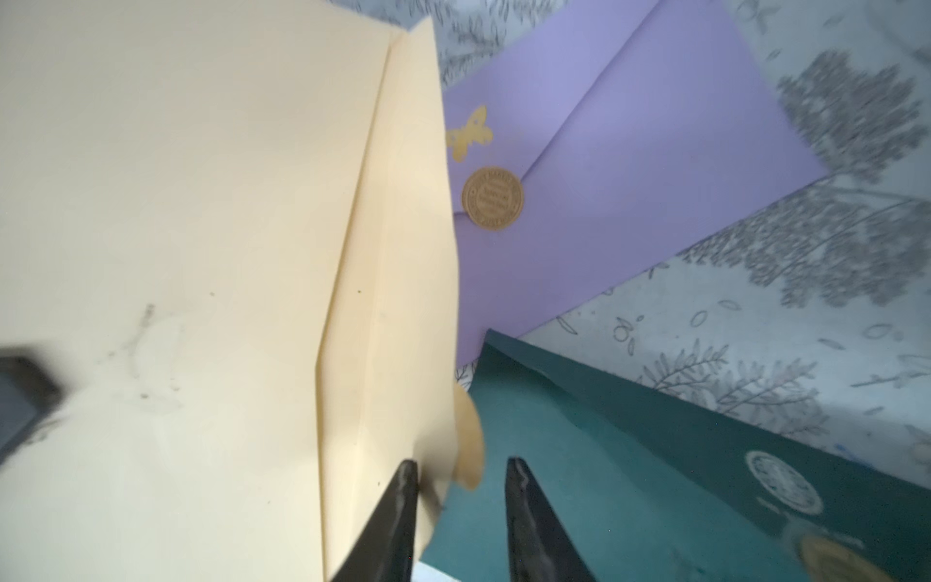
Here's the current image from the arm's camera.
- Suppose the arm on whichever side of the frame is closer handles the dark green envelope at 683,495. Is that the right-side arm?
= yes
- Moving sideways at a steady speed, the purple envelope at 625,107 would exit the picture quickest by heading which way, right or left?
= right
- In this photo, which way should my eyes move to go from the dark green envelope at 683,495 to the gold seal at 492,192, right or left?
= left
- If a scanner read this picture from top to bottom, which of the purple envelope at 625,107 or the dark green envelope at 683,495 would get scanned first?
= the purple envelope
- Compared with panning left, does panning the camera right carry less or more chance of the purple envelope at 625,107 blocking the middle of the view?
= more
